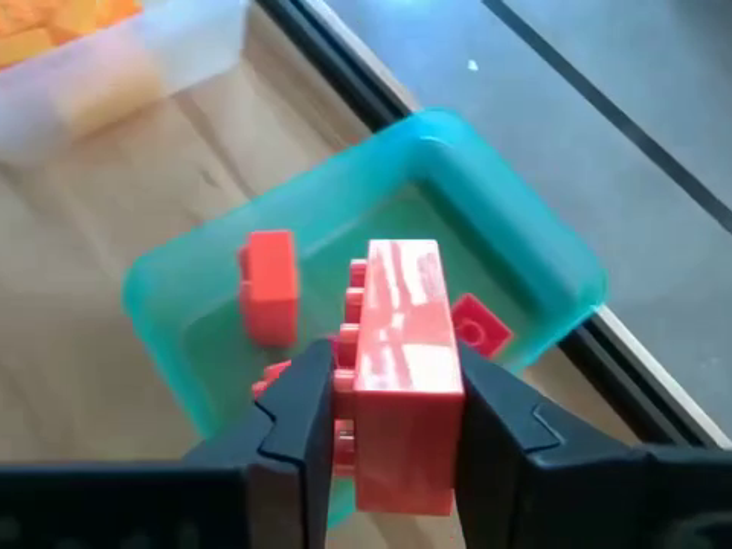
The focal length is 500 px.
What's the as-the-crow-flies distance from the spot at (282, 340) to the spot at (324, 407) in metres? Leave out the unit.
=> 0.174
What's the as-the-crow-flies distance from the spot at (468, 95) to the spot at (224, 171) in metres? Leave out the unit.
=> 1.440
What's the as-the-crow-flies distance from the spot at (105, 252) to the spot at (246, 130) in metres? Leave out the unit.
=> 0.115
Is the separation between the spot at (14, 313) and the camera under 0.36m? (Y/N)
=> Y
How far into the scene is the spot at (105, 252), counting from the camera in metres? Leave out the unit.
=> 0.262
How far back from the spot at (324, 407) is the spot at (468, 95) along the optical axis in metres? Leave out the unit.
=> 1.505
